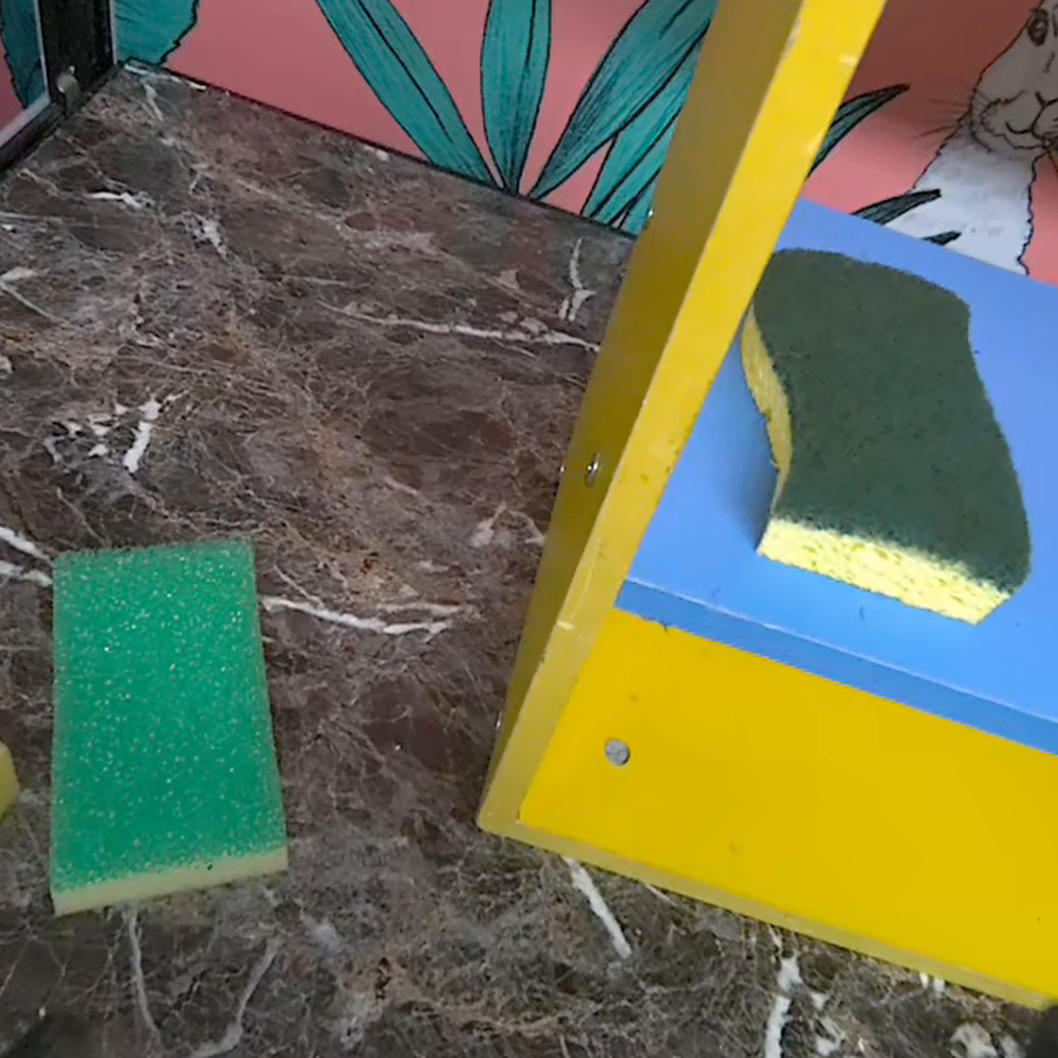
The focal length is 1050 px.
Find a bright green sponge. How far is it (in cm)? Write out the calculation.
Pixel: (160, 670)
Edge pixels: (135, 550), (171, 891)
Size in the image = √((171 - 135)² + (891 - 550)²) = 343 px
Actual size ≈ 11.4 cm
Distance = focal length · actual size / size in the image = 1050 · 11.4 / 343 = 34.9 cm
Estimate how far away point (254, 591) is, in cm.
38.4
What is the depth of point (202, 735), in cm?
34.4
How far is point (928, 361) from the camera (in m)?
0.312
